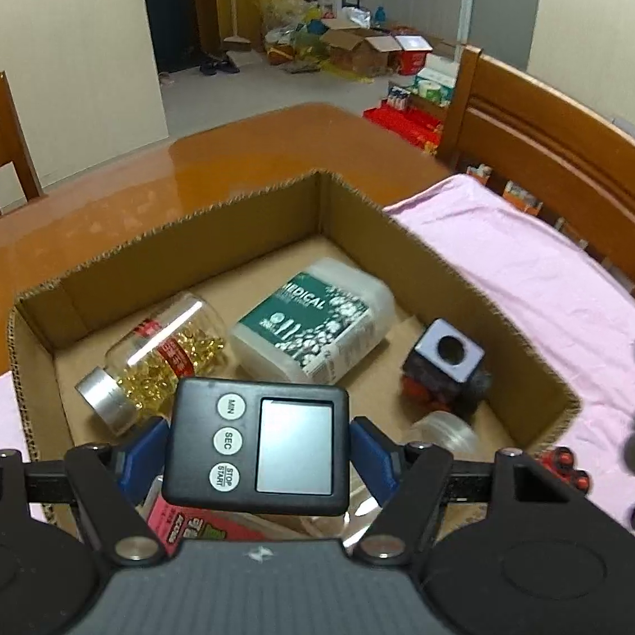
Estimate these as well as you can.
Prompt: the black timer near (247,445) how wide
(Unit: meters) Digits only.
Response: 0.064

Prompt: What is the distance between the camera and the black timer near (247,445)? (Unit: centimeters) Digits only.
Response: 14.2

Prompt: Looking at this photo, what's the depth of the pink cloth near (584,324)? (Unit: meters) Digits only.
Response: 0.290

